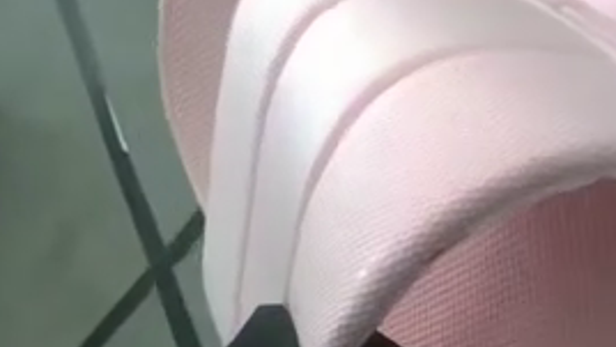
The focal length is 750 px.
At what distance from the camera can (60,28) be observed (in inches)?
111.91

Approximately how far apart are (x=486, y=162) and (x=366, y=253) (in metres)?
0.017

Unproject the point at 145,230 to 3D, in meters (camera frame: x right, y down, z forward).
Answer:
(-0.451, 0.160, 2.028)

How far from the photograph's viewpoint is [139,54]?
2.385m

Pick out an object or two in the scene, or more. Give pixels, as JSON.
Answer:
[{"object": "pink slide", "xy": [481, 134]}]

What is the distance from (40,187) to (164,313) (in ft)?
3.073

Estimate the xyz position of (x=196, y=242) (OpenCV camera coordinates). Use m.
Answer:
(-0.287, 0.177, 1.878)

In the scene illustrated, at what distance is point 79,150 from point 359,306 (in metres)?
2.467

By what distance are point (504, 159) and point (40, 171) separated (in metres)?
2.670

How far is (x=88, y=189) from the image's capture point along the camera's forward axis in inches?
91.05

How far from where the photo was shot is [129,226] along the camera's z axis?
2.086m

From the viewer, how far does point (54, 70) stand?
2773 mm

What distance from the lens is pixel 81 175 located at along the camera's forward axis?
93.49 inches

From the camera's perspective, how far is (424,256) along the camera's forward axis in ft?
0.279

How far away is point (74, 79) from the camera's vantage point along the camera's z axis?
2627mm
